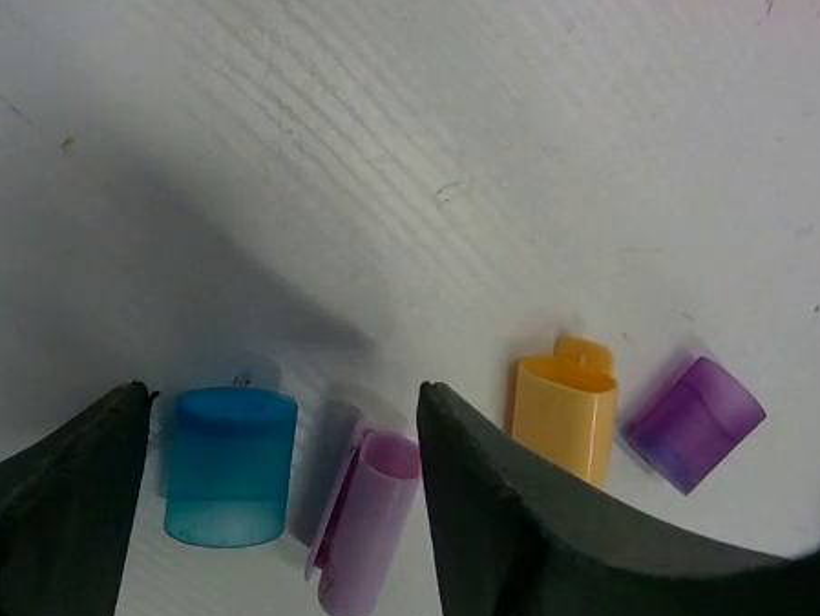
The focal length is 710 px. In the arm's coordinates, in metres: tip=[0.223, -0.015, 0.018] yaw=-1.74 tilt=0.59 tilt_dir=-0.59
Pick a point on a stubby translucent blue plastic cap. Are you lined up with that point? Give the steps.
Stubby translucent blue plastic cap: pixel (229, 463)
Going straight down, the gripper lands at: (280, 375)
Offset right in the picture ≈ -0.014 m
Offset up in the picture ≈ -0.013 m
Picture right, in the arm's axes = (cos(yaw), sin(yaw)) = (cos(-1.74), sin(-1.74)) = (-0.168, -0.986)
Picture up, in the arm's axes = (-sin(yaw), cos(yaw)) = (0.986, -0.168)
Move = offset right * picture right + offset up * picture up = -0.014 * (-0.168, -0.986) + (-0.013) * (0.986, -0.168) = (-0.010, 0.016) m
New position = tip + move = (0.223, -0.015) + (-0.010, 0.016) = (0.213, 0.001) m
Length of the move = sqrt((-0.010)^2 + 0.016^2) = 0.019 m
Lined up (within 0.02 m)? 0.019 < 0.02, so yes
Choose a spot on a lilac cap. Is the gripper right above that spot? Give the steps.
Lilac cap: pixel (366, 523)
Going straight down, the gripper lands at: (280, 375)
Offset right in the picture ≈ 0.014 m
Offset up in the picture ≈ -0.028 m
Picture right, in the arm's axes = (cos(yaw), sin(yaw)) = (cos(-1.74), sin(-1.74)) = (-0.168, -0.986)
Picture up, in the arm's axes = (-sin(yaw), cos(yaw)) = (0.986, -0.168)
Move = offset right * picture right + offset up * picture up = 0.014 * (-0.168, -0.986) + (-0.028) * (0.986, -0.168) = (-0.030, -0.009) m
New position = tip + move = (0.223, -0.015) + (-0.030, -0.009) = (0.193, -0.024) m
Length of the move = sqrt((-0.030)^2 + (-0.009)^2) = 0.031 m
Lined up (within 0.02 m)? 0.031 >= 0.02, so no
